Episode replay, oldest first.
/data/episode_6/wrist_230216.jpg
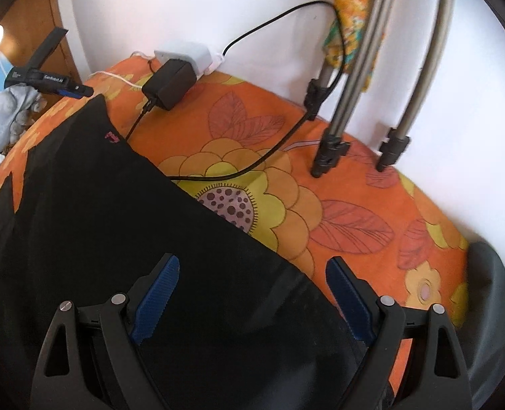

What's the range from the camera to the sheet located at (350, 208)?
~7.0 inches.

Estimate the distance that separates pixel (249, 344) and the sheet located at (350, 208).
~5.7 inches.

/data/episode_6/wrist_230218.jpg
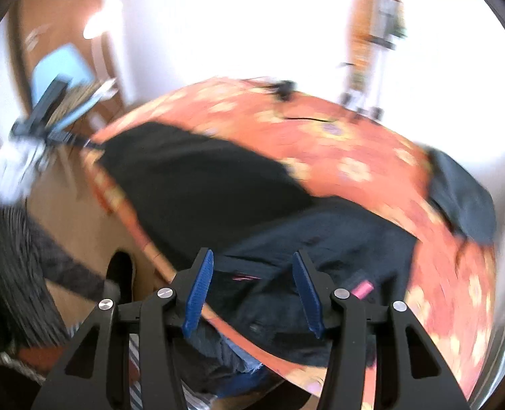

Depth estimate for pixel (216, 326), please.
~7.9 inches.

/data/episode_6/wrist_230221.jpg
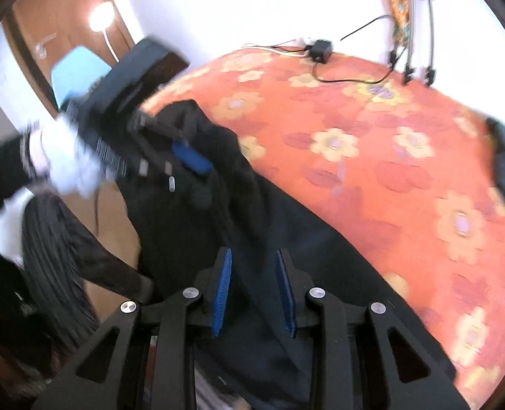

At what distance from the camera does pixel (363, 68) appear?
~14.6 inches.

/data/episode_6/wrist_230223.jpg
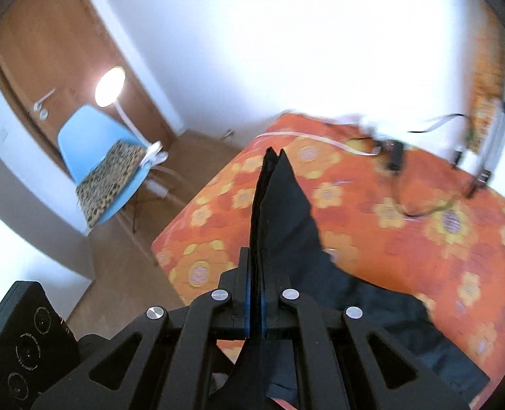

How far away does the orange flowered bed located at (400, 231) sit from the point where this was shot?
~12.5 inches.

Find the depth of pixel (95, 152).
~30.1 inches.

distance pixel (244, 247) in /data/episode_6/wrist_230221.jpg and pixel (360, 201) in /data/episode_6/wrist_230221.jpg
~5.3 inches.

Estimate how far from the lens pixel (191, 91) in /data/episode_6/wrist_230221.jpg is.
~18.4 inches.

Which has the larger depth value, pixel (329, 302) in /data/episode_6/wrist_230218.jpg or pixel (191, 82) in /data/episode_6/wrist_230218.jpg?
Pixel (191, 82) in /data/episode_6/wrist_230218.jpg.

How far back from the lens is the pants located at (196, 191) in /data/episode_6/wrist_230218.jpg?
~12.4 inches.

